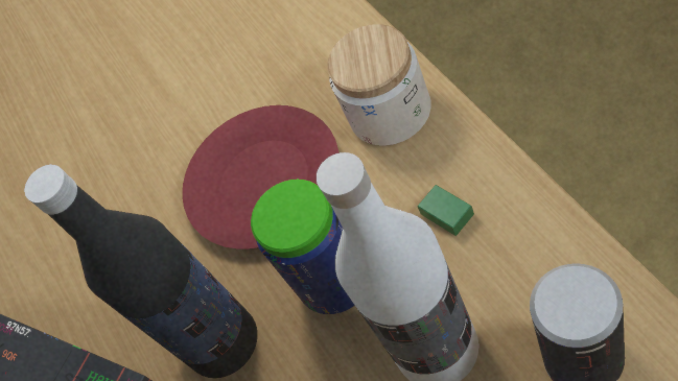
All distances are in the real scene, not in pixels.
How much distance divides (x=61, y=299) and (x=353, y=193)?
1.695 feet

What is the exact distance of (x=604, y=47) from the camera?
1.77 metres

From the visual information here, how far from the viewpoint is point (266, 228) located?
720 millimetres

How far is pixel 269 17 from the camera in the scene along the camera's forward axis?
104.1 cm

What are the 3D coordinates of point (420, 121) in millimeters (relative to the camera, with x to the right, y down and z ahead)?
(83, -70, 879)

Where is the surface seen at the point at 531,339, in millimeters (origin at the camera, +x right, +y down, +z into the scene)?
(167, 130, 745)

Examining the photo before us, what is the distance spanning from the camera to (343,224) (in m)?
0.55

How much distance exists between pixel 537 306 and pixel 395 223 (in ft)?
0.45

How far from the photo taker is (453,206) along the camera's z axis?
32.05 inches

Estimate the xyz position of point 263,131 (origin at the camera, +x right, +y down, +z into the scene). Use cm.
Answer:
(-8.2, -6.5, 94.1)

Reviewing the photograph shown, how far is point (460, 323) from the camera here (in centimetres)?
68.1

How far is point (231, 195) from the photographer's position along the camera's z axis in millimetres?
915

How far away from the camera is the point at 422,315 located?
0.62 m

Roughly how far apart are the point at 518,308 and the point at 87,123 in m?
0.57

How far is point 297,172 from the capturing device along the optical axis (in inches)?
35.65
